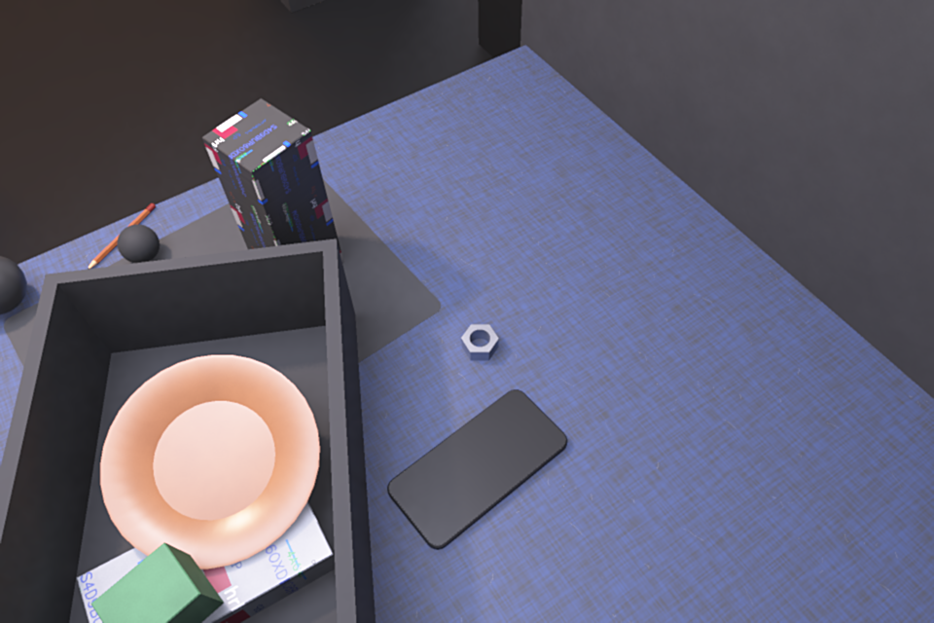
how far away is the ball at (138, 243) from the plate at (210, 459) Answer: Approx. 290 mm.
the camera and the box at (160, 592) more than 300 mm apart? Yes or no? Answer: Yes.
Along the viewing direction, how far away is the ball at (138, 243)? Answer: Approx. 801 mm.
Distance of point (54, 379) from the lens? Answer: Approx. 640 mm.
